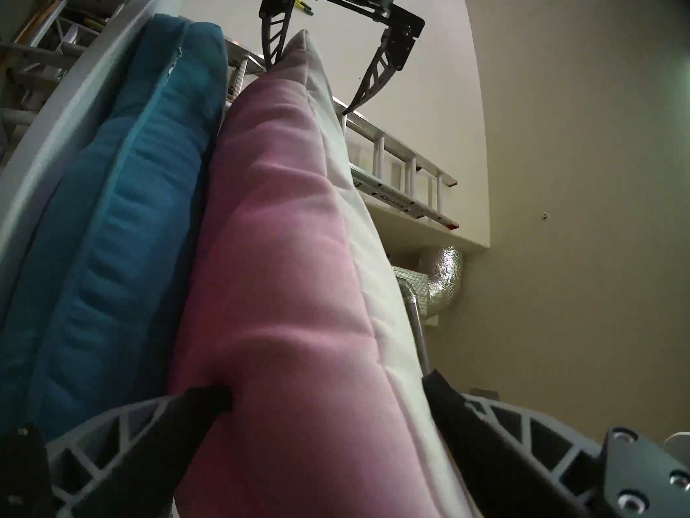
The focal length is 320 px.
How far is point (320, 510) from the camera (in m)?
0.073
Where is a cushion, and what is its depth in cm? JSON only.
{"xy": [98, 298], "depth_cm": 13.5}
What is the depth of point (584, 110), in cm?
183.3
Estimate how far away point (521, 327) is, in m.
2.198
